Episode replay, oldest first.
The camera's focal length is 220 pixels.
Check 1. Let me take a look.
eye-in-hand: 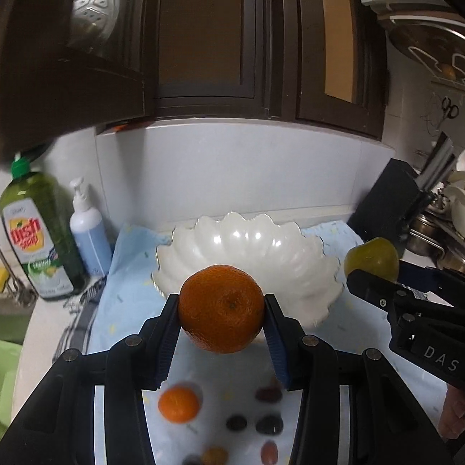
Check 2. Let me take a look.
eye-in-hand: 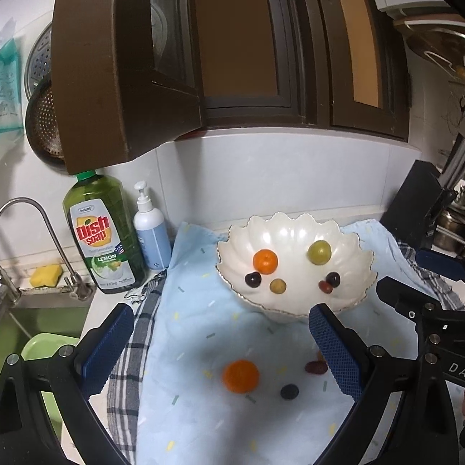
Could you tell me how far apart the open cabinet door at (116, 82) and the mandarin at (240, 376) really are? 0.296 m
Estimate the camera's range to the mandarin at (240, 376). 0.223 m
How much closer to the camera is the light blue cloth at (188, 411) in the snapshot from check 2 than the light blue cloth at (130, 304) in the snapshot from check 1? 0.116 m
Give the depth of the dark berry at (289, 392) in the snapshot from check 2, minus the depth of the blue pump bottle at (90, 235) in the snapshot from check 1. -0.097 m
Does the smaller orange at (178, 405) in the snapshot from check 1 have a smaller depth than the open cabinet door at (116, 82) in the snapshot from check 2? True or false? false
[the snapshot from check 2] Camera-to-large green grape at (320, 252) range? 0.391 m
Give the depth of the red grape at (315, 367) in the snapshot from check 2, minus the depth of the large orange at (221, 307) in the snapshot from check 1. 0.141 m
